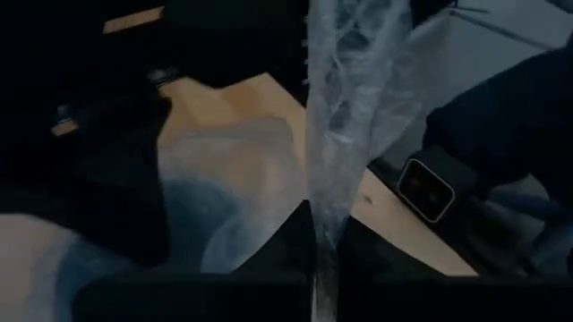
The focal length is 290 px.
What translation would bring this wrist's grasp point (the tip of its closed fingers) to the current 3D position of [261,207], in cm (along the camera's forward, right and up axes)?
(15.1, -3.4, -2.1)

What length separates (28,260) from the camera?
23.9 centimetres

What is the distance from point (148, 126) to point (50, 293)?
8.11 inches

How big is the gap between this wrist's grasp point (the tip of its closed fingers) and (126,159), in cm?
7.7

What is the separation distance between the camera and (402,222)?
0.797ft

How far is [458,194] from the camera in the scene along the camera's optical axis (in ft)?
0.657

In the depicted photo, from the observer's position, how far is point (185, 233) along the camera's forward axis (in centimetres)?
24.8

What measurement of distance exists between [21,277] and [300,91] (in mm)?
326

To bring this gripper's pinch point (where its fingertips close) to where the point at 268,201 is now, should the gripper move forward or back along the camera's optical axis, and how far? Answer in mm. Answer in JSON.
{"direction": "forward", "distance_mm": 155}

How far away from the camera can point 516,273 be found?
20.7 centimetres

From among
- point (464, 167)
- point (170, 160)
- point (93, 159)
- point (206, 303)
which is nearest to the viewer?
point (206, 303)

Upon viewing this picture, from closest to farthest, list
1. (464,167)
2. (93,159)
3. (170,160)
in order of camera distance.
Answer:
(93,159)
(464,167)
(170,160)

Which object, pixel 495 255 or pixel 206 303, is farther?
pixel 495 255

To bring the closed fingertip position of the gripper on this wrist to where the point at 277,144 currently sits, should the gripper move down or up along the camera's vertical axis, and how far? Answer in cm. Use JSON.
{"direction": "up", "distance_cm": 4.0}

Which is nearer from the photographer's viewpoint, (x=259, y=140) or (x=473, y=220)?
(x=473, y=220)

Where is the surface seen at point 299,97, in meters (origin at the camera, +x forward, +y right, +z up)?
(0.363, 0.013, 0.083)

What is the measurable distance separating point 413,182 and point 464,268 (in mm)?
73

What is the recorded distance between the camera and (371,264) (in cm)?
6.1

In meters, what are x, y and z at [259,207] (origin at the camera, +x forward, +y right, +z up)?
(0.261, -0.027, -0.040)

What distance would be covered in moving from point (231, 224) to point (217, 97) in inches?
7.40

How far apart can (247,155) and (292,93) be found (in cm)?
11.4

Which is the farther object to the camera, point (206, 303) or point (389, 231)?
point (389, 231)

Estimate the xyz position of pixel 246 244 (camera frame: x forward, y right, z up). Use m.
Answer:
(0.238, -0.035, -0.067)

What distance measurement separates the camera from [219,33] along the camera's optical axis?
89mm

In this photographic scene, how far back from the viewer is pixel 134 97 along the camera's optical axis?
0.330 feet

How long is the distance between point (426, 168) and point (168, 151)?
0.830 feet

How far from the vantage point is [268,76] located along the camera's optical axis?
39.7cm
